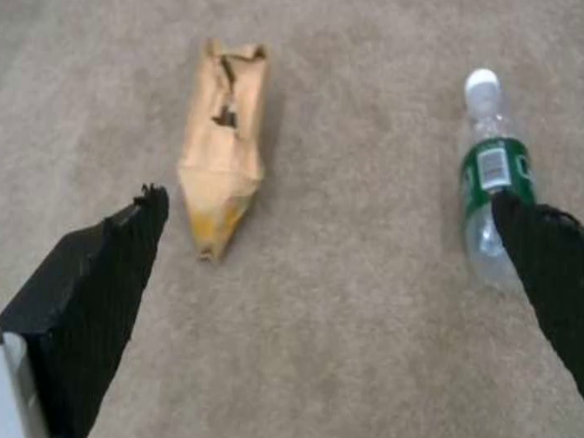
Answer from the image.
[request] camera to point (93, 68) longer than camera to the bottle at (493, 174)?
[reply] Yes.
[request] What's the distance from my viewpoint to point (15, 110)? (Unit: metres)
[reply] 0.539 metres.
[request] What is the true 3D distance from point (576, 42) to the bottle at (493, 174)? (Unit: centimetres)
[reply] 24.4 centimetres.
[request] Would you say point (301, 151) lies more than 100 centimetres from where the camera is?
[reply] No.
